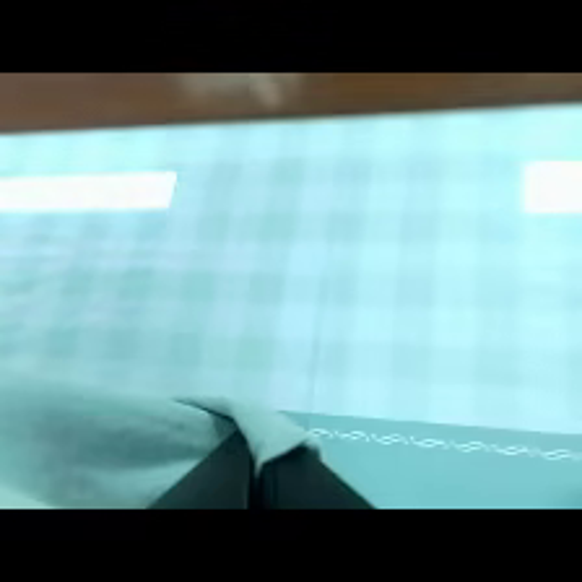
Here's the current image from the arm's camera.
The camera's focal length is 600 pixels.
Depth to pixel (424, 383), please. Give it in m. approximately 0.569 m
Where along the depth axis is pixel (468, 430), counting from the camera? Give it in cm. approximately 54.2 cm
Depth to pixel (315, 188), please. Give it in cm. approximately 68.8 cm
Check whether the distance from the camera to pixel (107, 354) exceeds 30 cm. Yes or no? yes
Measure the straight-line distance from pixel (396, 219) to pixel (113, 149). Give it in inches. approximately 15.3 in
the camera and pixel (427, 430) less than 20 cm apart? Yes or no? no
